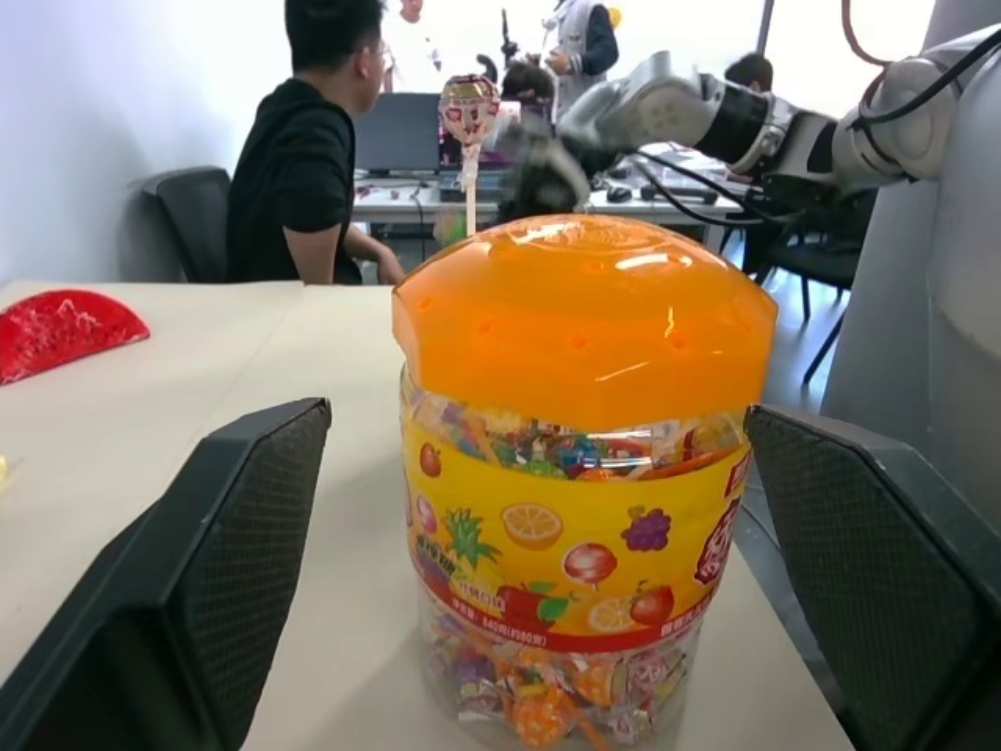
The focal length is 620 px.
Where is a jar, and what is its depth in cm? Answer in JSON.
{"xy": [582, 470], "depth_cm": 17.6}
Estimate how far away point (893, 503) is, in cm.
6.6
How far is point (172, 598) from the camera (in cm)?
5.7
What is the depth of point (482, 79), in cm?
27.5
